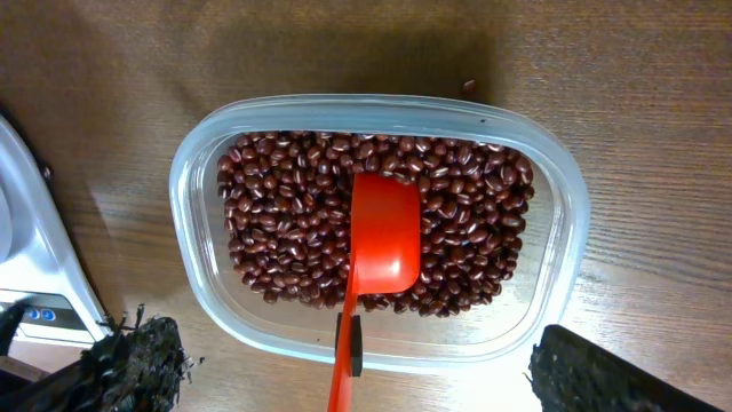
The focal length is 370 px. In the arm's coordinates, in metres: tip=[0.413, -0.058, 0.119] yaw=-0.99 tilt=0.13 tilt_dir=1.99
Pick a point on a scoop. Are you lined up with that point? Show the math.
Scoop: at (384, 204)
Where the gripper would land: (383, 232)
Error right in the image ≈ 0.000 m
Error up in the image ≈ 0.009 m
Image right, in the arm's axes = (cos(yaw), sin(yaw)) = (cos(-0.99), sin(-0.99)) = (0.549, -0.836)
Image up, in the arm's axes = (-sin(yaw), cos(yaw)) = (0.836, 0.549)
Move = error right × image right + error up × image up = 0.000 × (0.549, -0.836) + 0.009 × (0.836, 0.549) = (0.008, 0.005) m
New position = tip + move = (0.413, -0.058) + (0.008, 0.005) = (0.421, -0.053) m
Distance to move = √(0.008² + 0.005²) = 0.009 m
Lined up (within 0.02 m)? 0.009 < 0.02, so yes
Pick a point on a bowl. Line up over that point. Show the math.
Bowl: at (426, 354)
Where the gripper would land: (383, 232)
Error right in the image ≈ 0.023 m
Error up in the image ≈ -0.060 m
Image right, in the arm's axes = (cos(yaw), sin(yaw)) = (cos(-0.99), sin(-0.99)) = (0.549, -0.836)
Image up, in the arm's axes = (-sin(yaw), cos(yaw)) = (0.836, 0.549)
Move = error right × image right + error up × image up = 0.023 × (0.549, -0.836) + (-0.060) × (0.836, 0.549) = (-0.038, -0.052) m
New position = tip + move = (0.413, -0.058) + (-0.038, -0.052) = (0.375, -0.110) m
Distance to move = √((-0.038)² + (-0.052)²) = 0.064 m
Lined up before moving (within 0.02 m)? 0.064 ≥ 0.02, so no
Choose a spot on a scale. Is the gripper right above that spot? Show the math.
Scale: at (41, 274)
Where the gripper would land: (383, 232)
Error right in the image ≈ -0.240 m
Error up in the image ≈ -0.078 m
Image right, in the arm's axes = (cos(yaw), sin(yaw)) = (cos(-0.99), sin(-0.99)) = (0.549, -0.836)
Image up, in the arm's axes = (-sin(yaw), cos(yaw)) = (0.836, 0.549)
Move = error right × image right + error up × image up = -0.240 × (0.549, -0.836) + (-0.078) × (0.836, 0.549) = (-0.197, 0.158) m
New position = tip + move = (0.413, -0.058) + (-0.197, 0.158) = (0.216, 0.100) m
Distance to move = √((-0.197)² + 0.158²) = 0.253 m
Lined up (within 0.02 m)? 0.253 ≥ 0.02, so no
